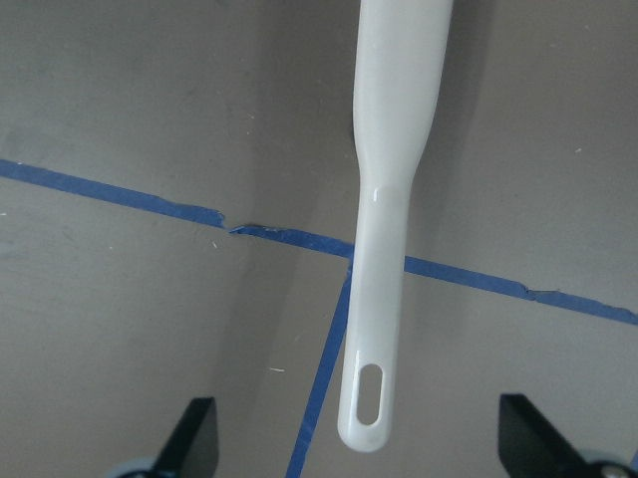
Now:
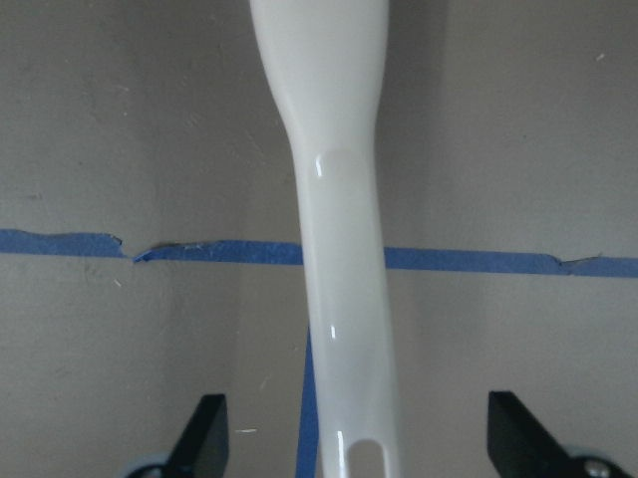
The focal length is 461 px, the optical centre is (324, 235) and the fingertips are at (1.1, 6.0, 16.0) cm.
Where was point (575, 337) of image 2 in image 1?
[531, 348]
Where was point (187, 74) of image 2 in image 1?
[294, 114]
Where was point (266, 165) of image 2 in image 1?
[333, 183]
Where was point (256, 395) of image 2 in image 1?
[290, 345]
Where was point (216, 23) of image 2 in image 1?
[321, 85]
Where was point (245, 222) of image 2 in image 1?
[310, 219]
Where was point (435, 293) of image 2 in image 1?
[433, 295]
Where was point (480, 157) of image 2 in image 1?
[482, 204]
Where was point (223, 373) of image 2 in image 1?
[271, 324]
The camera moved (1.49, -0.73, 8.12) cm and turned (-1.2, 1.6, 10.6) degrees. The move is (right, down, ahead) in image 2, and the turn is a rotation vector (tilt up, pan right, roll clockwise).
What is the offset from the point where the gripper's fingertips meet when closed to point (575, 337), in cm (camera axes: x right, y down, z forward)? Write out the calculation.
Match in image 1: (531, 348)
Lens distortion: small
Corrected for the turn = (531, 348) rotated by (1.2, -1.6, -10.6) degrees = (531, 298)
Shift in x = 531 - 575 = -44 px
Pixels from centre = 531 - 324 = 207 px
Depth = (focal length · move right - pixels from centre · move ahead) / shift = (461 · 1.49 - 207 · 8.12) / (-44) = (686.89 - 1680.84) / (-44) = -993.95 / (-44) = 22.6 cm
Right of the camera = (x - centre x) · depth / focal length = (575 - 324) · 22.6 / 461 = 12.3 cm
Down from the camera = (y - centre y) · depth / focal length = (337 - 235) · 22.6 / 461 = 5.0 cm
From the fingertips = (right, down, depth) - fingertips = (12.3, 5.0, 22.6) - (1.1, 6.0, 16.0) = (11.2, -1.0, 6.6) cm
Between the fingers? no
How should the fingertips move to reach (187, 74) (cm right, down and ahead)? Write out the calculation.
Match in image 1: (294, 114)
Lens distortion: small
Corrected for the turn = (294, 114) rotated by (1.2, -1.6, -10.6) degrees = (258, 112)
Shift in x = 258 - 187 = 71 px
Pixels from centre = 258 - 324 = -66 px
Depth = (focal length · move right - pixels from centre · move ahead) / shift = (461 · 1.49 - (-66) · 8.12) / 71 = (686.89 - (-535.92)) / 71 = 1222.81 / 71 = 17.2 cm
Right of the camera = (x - centre x) · depth / focal length = (187 - 324) · 17.2 / 461 = -5.1 cm
Down from the camera = (y - centre y) · depth / focal length = (74 - 235) · 17.2 / 461 = -6.0 cm
From the fingertips = (right, down, depth) - fingertips = (-5.1, -6.0, 17.2) - (1.1, 6.0, 16.0) = (-6.2, -12.0, 1.2) cm
Between the fingers? no
